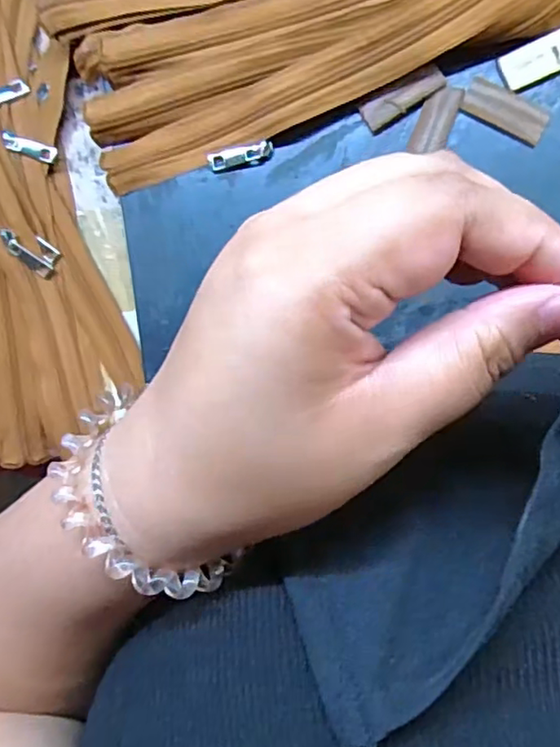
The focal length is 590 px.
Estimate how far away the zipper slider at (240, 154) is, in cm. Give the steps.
Edges: (207, 163), (273, 148)
Physical span: about 4.2 cm
Span in the image = sqrt((273 - 207)^2 + (163 - 148)^2) = 68 px
Distance = focal length * physical span / span in the image = 590 * 4.2 / 68 = 36.4 cm
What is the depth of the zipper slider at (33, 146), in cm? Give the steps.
Edges: (0, 138), (57, 157)
Physical span: about 4.0 cm
Span in the image = sqrt((57 - 0)^2 + (157 - 138)^2) = 60 px
Distance = focal length * physical span / span in the image = 590 * 4.0 / 60 = 39.3 cm
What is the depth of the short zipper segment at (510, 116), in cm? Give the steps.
Edges: (464, 89), (544, 131)
Physical span: about 5.2 cm
Span in the image = sqrt((544 - 464)^2 + (131 - 89)^2) = 90 px
Distance = focal length * physical span / span in the image = 590 * 5.2 / 90 = 34.1 cm
